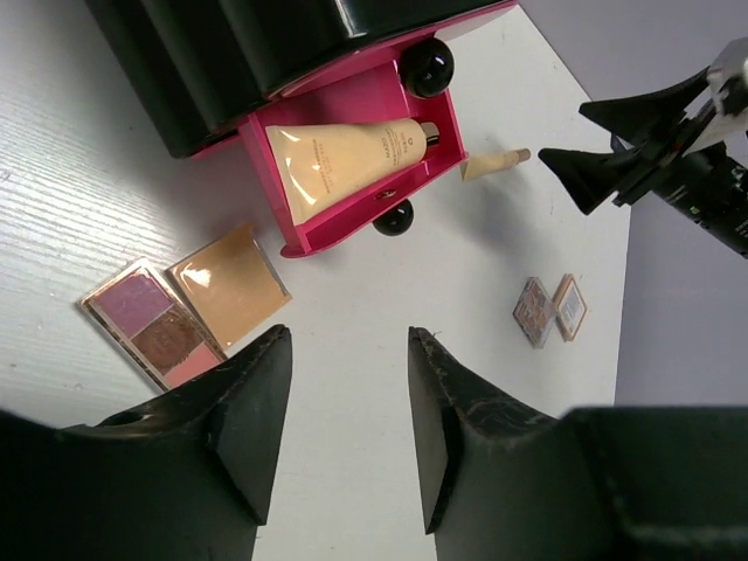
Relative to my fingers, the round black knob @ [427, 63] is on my right.
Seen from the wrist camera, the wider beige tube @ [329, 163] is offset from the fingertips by 1.6 centimeters left.
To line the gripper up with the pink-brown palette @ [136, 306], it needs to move 13.8 centimeters left.
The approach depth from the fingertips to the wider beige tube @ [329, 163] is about 13.6 centimeters.
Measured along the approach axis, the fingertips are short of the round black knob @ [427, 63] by 15.7 centimeters.
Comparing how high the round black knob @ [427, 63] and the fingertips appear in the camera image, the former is higher.
